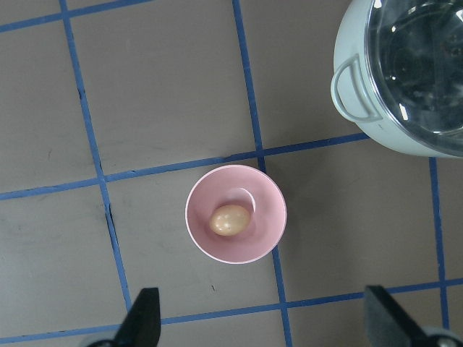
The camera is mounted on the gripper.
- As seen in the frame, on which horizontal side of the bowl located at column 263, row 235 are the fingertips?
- Left
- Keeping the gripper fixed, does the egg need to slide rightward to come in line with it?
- Yep
